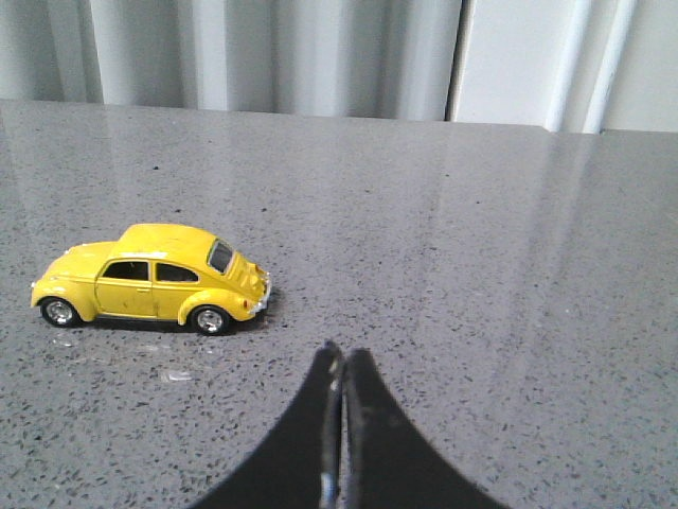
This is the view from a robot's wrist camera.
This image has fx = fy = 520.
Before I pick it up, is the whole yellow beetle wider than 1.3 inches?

Yes

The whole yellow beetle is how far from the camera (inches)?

Around 9.3 inches

